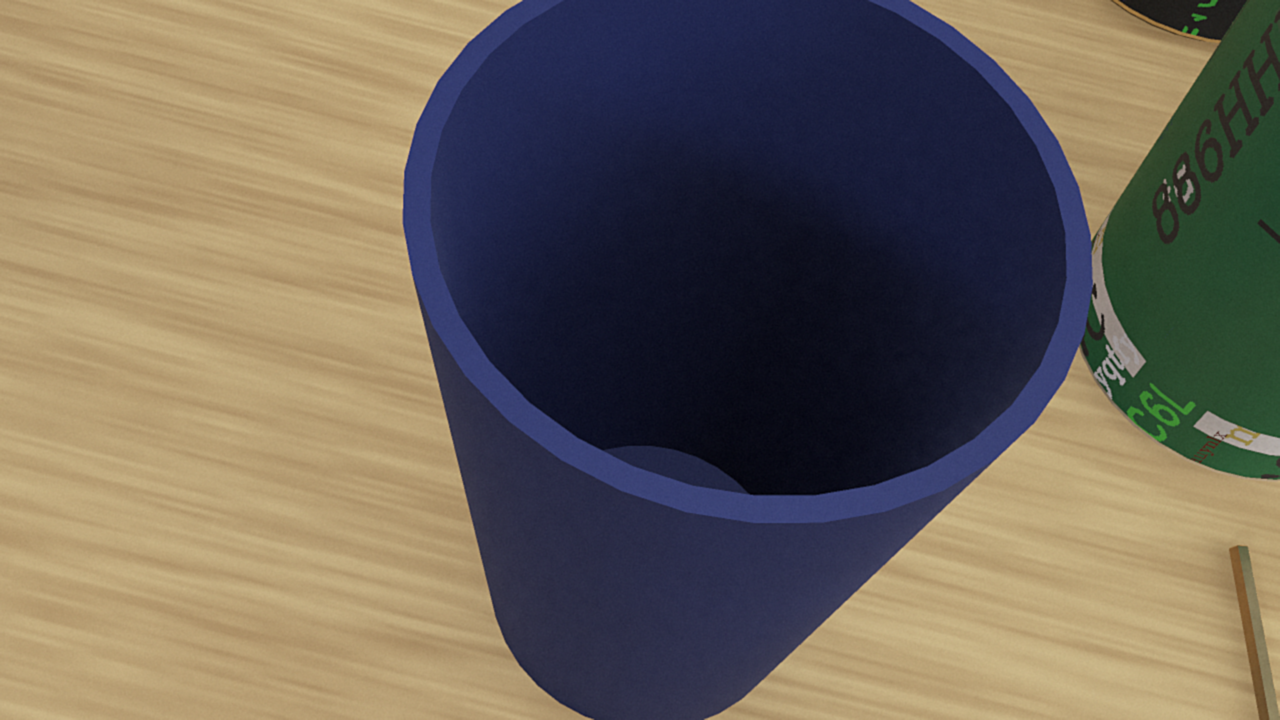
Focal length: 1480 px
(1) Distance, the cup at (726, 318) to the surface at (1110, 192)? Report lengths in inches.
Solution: 4.8 inches
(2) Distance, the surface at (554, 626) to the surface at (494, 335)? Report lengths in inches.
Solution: 1.7 inches
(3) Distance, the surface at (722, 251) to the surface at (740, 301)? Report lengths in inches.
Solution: 0.4 inches
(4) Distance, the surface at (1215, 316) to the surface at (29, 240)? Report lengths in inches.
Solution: 8.6 inches
